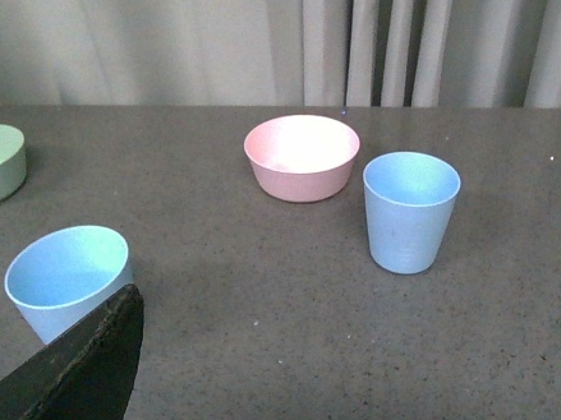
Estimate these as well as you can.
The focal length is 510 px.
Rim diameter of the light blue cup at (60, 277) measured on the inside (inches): 2.8 inches
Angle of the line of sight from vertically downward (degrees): 55 deg
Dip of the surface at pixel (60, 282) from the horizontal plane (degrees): 81 deg
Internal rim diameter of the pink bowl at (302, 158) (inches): 4.6 inches
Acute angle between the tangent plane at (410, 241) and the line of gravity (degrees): 8 deg
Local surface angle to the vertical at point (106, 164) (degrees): 90 deg
